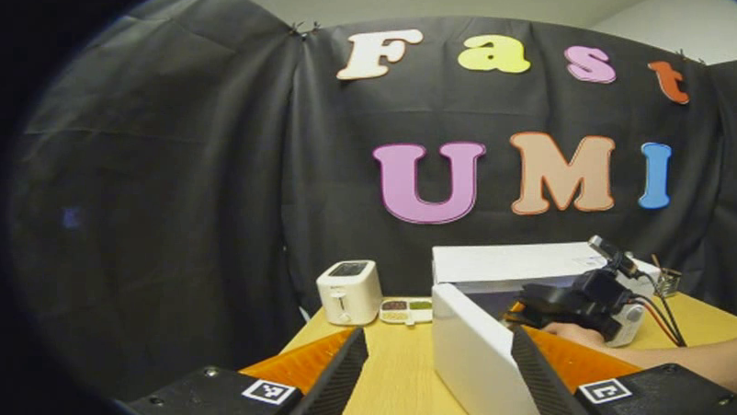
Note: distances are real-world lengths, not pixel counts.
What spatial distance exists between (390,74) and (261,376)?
0.892m

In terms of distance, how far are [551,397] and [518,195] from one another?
2.567 ft

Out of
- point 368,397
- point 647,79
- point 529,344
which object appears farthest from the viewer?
point 647,79

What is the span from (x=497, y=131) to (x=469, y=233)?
346mm

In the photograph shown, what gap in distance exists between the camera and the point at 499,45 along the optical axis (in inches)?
28.59

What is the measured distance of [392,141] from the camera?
2.678 feet

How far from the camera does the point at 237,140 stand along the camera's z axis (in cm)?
73.8

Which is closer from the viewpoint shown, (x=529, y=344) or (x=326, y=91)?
(x=529, y=344)

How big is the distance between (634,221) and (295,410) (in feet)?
3.285

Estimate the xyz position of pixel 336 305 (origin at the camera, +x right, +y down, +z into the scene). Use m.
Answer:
(-0.083, 0.257, 0.651)

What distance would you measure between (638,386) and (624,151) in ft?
3.177

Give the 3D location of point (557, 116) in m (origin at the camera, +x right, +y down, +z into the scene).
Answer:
(0.541, -0.323, 0.702)

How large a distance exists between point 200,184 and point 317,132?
385 millimetres

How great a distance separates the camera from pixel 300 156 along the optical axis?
2.868 ft

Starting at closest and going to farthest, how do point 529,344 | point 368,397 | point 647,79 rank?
1. point 529,344
2. point 368,397
3. point 647,79

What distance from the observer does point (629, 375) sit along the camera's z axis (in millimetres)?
50

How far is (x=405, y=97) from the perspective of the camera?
799 mm

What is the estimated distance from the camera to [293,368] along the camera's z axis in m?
0.097

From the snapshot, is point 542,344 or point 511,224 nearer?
point 542,344

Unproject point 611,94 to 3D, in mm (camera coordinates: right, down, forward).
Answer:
(756, -450, 645)

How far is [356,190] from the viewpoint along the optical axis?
2.782ft

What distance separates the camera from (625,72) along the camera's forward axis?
0.616 m

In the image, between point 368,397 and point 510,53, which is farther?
point 510,53
